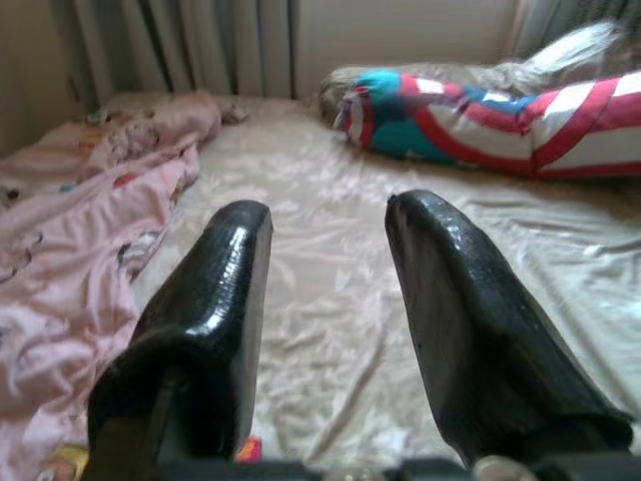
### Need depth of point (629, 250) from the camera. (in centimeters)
Roughly 74.3 cm from the viewpoint.

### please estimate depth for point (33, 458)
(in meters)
Point (33, 458) sits about 0.375 m away.

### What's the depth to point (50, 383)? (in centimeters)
About 42.8 cm.

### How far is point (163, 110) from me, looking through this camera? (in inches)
The depth is 38.7 in.

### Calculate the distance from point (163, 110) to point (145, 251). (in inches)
That's roughly 19.4 in.

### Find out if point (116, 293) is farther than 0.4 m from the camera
yes

